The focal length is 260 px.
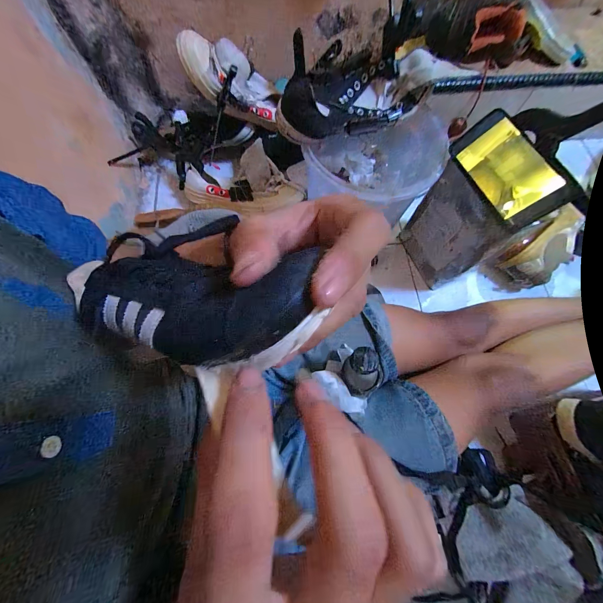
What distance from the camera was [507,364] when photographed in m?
0.427

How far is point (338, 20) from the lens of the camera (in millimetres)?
595

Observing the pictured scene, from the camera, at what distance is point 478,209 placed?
0.427 meters

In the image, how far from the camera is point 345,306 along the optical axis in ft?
0.415

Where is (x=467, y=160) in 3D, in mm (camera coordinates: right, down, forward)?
(254, -215, 405)

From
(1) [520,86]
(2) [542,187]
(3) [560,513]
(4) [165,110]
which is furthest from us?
(4) [165,110]

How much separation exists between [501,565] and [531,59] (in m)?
0.995

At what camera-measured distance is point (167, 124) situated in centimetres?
74.0

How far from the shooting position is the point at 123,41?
56.9 centimetres

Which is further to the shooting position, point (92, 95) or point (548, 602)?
point (92, 95)

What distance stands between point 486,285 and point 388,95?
1.456ft

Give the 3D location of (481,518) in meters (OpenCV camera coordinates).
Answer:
(0.275, 0.332, 0.406)

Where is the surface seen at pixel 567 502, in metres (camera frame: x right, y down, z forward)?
(0.411, 0.311, 0.409)

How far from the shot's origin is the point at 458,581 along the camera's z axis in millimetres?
404

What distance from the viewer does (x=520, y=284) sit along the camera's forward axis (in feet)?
1.864

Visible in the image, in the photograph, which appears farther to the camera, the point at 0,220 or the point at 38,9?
the point at 38,9

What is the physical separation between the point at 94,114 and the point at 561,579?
112.7cm

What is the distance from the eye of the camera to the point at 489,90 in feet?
2.012

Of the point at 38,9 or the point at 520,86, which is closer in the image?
the point at 38,9

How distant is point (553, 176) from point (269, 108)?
0.553 metres

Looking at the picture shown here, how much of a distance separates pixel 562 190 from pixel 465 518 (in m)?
0.493

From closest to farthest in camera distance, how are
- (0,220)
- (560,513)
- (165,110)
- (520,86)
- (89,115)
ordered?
(0,220)
(560,513)
(89,115)
(520,86)
(165,110)

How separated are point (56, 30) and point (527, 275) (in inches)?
39.38
